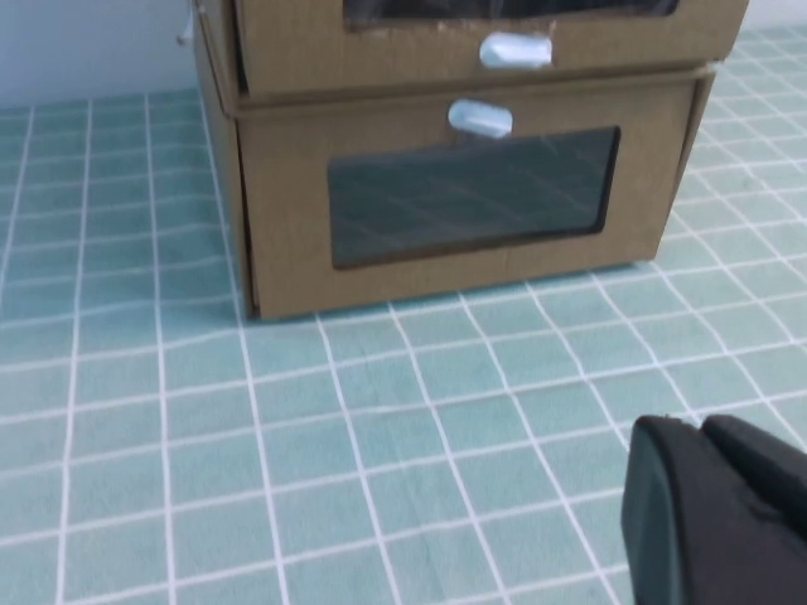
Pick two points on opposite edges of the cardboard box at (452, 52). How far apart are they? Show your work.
Actual size ≈ 27.1 cm
Endpoints: (220, 52), (729, 52)
Size in the image = 729 - 220 = 509 px
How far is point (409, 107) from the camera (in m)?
0.388
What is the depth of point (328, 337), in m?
0.444
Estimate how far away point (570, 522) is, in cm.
36.3
